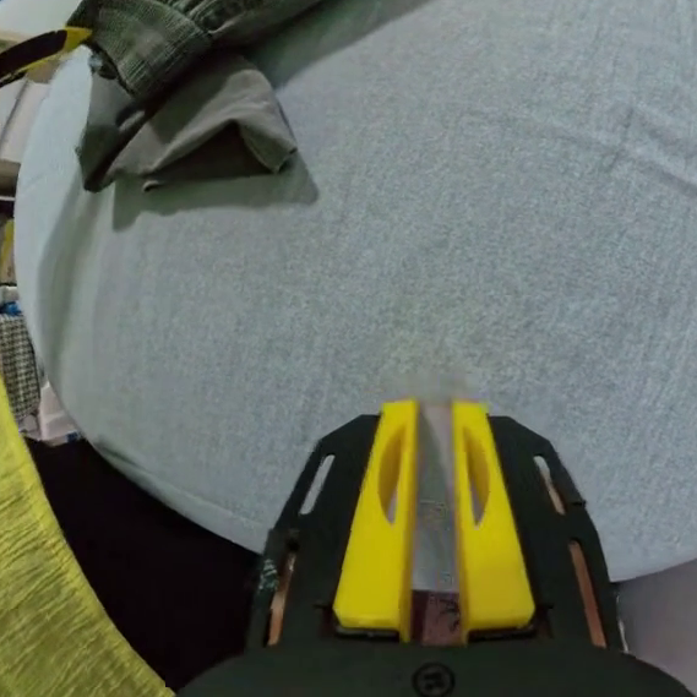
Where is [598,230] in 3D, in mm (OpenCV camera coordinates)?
(209, -117, 244)

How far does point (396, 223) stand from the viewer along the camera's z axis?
310 millimetres

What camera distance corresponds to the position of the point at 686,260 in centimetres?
21.1

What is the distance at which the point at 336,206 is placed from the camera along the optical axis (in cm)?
33.0

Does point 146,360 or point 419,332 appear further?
point 146,360

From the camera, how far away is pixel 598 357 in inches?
9.73

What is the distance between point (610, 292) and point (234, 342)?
37.7 centimetres

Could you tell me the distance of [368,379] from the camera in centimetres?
32.6

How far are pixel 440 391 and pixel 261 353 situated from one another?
0.190 metres

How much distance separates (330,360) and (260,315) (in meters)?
0.092

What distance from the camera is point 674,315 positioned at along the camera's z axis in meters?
0.218

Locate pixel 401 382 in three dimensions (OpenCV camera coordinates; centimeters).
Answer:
(4.8, 3.1, 31.4)

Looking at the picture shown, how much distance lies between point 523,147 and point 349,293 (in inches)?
8.32

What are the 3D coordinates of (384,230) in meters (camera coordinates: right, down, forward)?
(0.029, -0.109, 0.314)

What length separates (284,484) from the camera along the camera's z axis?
0.373m

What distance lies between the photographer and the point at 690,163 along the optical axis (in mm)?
203

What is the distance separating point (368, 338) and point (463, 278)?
10.2cm

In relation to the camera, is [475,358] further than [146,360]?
No

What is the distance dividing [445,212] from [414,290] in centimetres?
7.7

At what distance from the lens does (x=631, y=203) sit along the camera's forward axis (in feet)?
0.758
